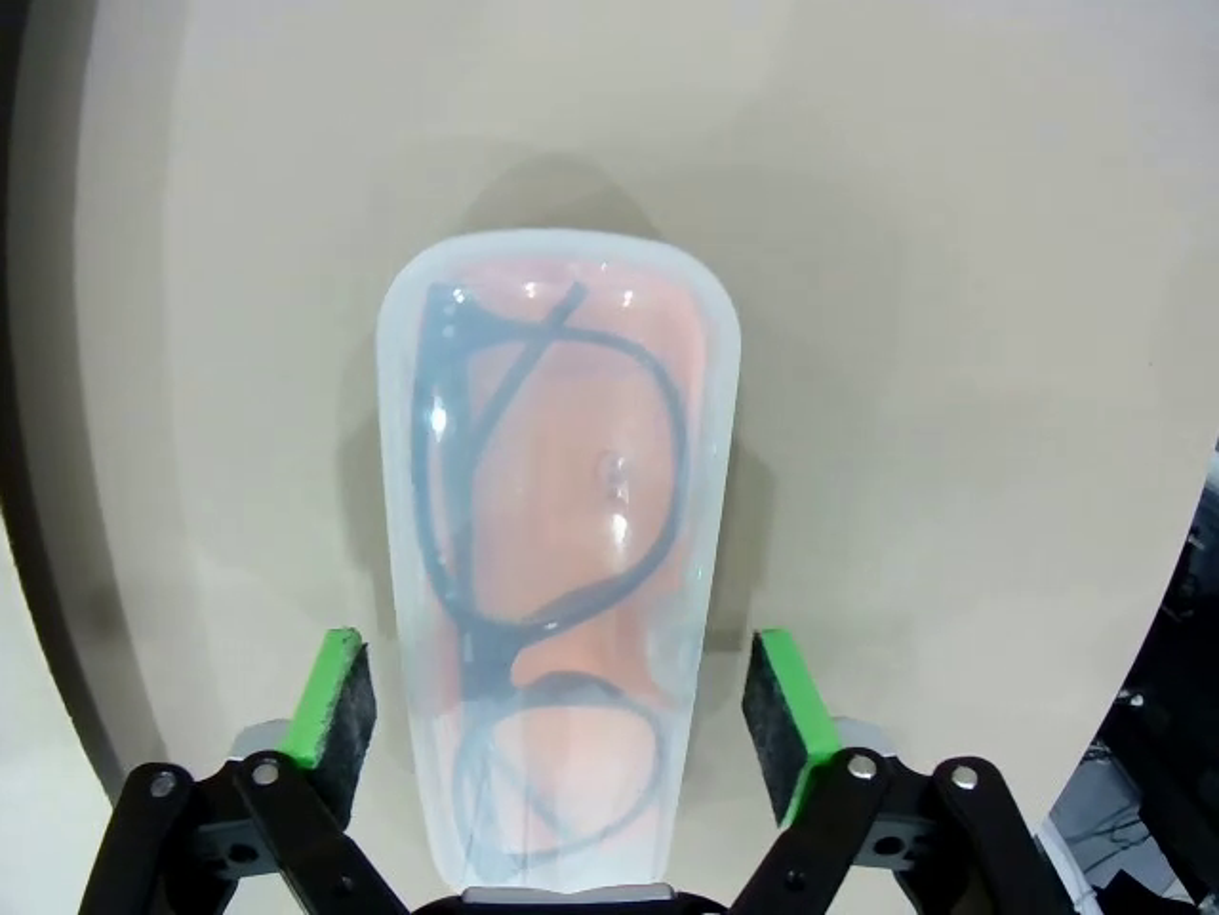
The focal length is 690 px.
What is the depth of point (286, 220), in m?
0.12
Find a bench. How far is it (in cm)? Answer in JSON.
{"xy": [915, 286], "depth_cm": 12.8}
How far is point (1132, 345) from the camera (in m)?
0.13
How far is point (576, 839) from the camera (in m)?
0.17
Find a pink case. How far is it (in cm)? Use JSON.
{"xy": [553, 475], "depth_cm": 13.2}
